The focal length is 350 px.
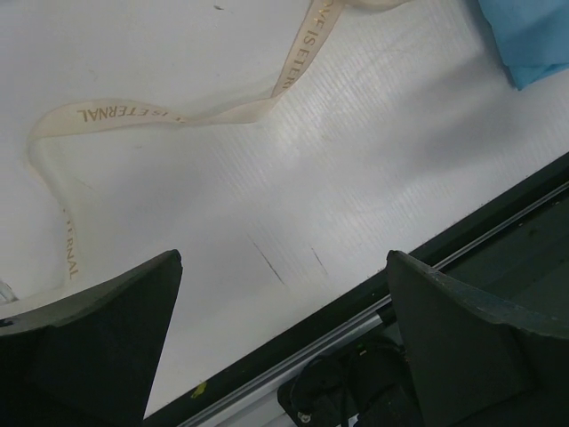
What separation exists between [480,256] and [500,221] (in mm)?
39

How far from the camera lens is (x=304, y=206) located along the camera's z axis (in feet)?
1.04

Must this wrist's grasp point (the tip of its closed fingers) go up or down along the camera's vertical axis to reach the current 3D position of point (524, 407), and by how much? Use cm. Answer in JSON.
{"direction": "down", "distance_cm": 1.9}

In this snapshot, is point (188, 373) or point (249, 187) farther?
point (188, 373)

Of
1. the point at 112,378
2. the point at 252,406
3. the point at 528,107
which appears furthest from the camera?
the point at 252,406

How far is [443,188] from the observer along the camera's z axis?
324 millimetres

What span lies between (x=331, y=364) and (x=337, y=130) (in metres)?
0.23

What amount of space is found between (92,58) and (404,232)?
0.31m

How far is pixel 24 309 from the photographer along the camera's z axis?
31.7 centimetres

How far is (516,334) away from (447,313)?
2.8 cm

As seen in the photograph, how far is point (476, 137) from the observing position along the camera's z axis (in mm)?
315

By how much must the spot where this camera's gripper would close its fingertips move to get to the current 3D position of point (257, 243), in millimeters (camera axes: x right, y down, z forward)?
(-25, 5, 171)

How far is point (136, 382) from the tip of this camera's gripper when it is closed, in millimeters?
70

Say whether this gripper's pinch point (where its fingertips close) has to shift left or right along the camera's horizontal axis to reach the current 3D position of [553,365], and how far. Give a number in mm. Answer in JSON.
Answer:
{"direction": "right", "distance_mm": 45}

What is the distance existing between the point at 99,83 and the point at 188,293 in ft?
0.64

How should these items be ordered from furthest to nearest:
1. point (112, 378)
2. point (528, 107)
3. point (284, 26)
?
1. point (528, 107)
2. point (284, 26)
3. point (112, 378)

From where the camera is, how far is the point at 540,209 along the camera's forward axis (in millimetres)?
338

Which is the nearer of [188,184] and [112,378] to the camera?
[112,378]

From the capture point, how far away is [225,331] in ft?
1.11

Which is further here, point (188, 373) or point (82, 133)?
point (188, 373)

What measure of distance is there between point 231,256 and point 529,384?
0.904ft

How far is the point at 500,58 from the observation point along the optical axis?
0.988 ft

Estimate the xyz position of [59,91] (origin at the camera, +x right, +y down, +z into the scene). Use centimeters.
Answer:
(-18.3, -10.3, 27.8)

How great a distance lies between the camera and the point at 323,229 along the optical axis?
1.058ft

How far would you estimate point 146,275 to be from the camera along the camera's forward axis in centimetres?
11.4

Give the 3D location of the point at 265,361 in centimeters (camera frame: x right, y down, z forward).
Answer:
(-2.2, 14.6, 35.7)

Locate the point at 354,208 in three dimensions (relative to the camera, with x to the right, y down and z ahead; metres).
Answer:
(0.062, -0.010, 0.320)
